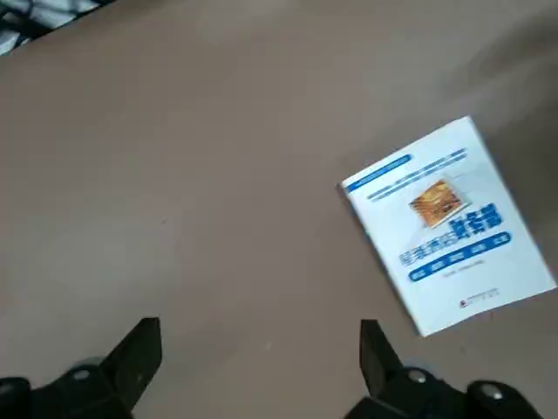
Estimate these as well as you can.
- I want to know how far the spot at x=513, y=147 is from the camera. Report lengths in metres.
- 0.455 m
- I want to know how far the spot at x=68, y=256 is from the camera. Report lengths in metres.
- 0.469 m
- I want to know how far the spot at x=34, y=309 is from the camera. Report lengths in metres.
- 0.473 m
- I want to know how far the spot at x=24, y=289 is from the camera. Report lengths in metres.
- 0.472 m
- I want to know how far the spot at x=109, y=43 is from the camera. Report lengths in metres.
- 0.451 m
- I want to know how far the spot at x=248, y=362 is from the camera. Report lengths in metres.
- 0.473 m
